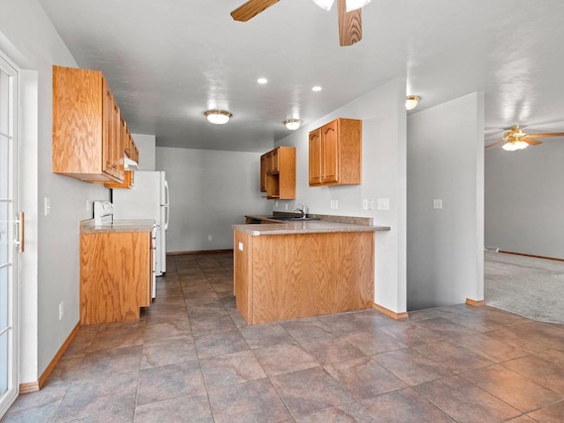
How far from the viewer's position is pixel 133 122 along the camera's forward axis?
4.79 meters

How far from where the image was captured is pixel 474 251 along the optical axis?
3591 millimetres

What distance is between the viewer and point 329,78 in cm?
317

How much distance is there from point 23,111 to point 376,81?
2.97m

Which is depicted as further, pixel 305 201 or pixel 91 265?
pixel 305 201

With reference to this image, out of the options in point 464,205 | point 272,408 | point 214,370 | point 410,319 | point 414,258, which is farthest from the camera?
point 414,258

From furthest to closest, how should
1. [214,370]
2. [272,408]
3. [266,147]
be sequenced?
[266,147]
[214,370]
[272,408]

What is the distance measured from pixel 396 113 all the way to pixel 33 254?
3.20m

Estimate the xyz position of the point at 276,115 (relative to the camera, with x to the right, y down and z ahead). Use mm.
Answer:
(-88, -1389, 4507)

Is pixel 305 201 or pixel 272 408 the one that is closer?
pixel 272 408

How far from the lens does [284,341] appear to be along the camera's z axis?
2605 millimetres

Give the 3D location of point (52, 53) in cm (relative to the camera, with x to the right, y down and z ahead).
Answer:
(-161, -110, 215)

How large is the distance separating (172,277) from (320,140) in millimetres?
2989

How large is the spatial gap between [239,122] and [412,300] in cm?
373

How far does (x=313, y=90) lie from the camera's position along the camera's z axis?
3516 mm

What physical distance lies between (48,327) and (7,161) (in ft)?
3.58

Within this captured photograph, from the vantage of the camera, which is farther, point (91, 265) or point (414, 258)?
point (414, 258)

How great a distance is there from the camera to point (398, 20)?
216 cm

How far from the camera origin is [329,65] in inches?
113

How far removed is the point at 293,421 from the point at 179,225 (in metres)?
5.93

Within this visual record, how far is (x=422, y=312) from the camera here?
11.1 feet

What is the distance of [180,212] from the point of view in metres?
7.02

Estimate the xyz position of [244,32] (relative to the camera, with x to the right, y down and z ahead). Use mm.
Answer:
(-280, -1327, 2304)
